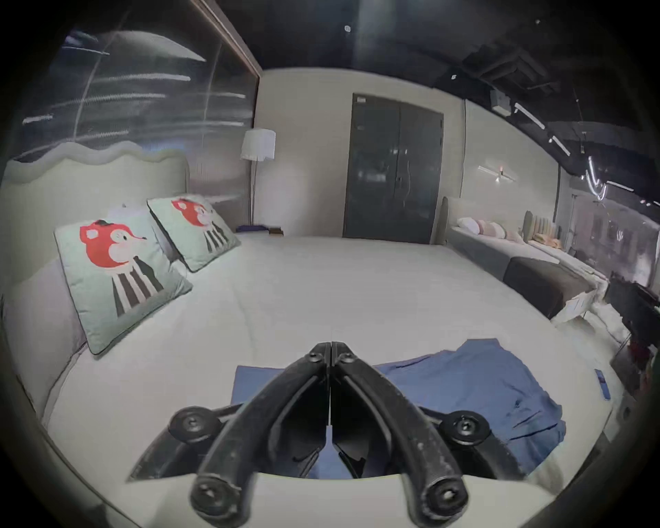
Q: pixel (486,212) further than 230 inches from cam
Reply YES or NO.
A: NO
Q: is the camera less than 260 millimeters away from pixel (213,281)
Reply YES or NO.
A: NO
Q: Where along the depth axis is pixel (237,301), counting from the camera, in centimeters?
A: 52.7 centimeters
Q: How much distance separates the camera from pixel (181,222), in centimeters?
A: 67.8 centimeters
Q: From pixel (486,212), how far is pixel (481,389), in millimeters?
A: 3359 millimeters
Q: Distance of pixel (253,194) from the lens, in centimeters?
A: 257.3 centimeters
